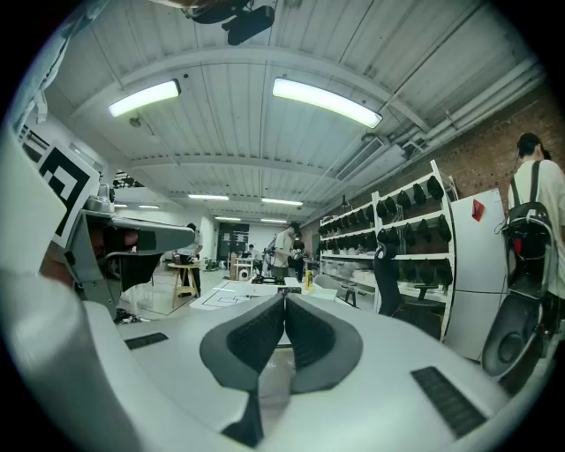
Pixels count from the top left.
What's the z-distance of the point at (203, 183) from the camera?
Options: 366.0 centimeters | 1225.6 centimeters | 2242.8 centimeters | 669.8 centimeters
366.0 centimeters
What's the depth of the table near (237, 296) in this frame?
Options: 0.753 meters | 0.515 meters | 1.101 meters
0.753 meters
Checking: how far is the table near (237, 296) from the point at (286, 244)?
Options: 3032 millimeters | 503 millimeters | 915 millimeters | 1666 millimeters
1666 millimeters
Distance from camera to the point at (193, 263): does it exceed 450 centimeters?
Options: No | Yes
No
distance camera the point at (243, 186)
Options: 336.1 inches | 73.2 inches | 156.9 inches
156.9 inches
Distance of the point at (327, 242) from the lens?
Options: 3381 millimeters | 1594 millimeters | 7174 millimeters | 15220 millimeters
3381 millimeters
